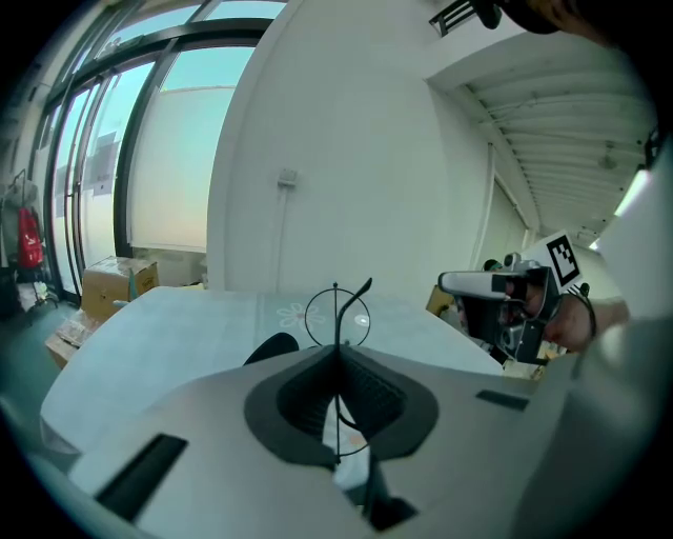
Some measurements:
Comparing pixel (x=194, y=233) and pixel (x=321, y=325), the more distant object is pixel (x=194, y=233).
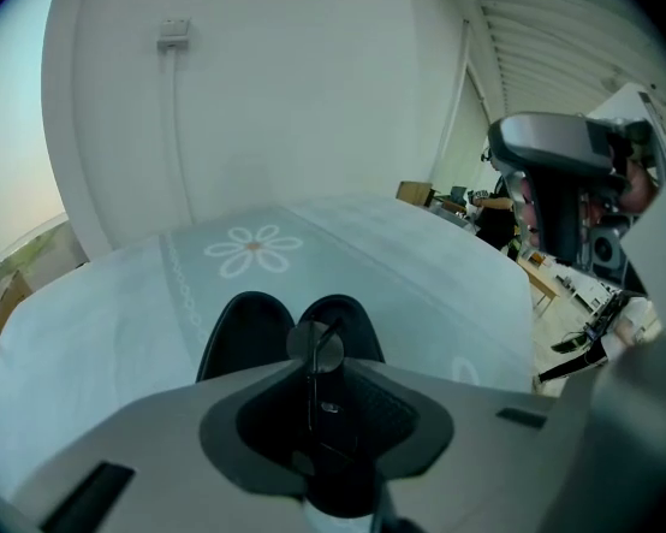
Comparing pixel (x=254, y=207) and pixel (x=412, y=177), the more distant object is pixel (x=412, y=177).
